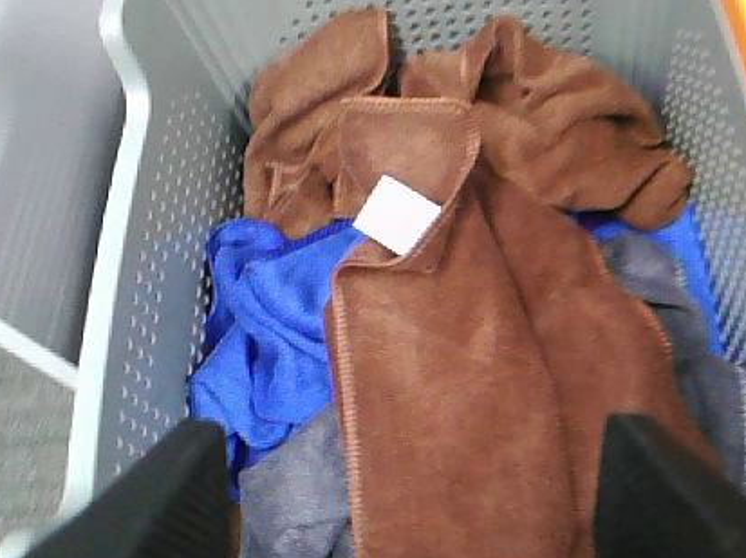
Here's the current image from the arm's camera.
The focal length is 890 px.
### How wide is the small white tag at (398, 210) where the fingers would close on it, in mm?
I'd say 32 mm.

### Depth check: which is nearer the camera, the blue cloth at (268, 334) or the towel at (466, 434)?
The towel, I think.

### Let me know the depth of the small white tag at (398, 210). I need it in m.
That's 0.380 m.

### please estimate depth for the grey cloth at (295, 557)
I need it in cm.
About 37.5 cm.

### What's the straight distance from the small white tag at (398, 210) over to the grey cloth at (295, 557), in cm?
The distance is about 15.2 cm.

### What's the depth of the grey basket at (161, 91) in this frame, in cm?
41.6 cm or so.

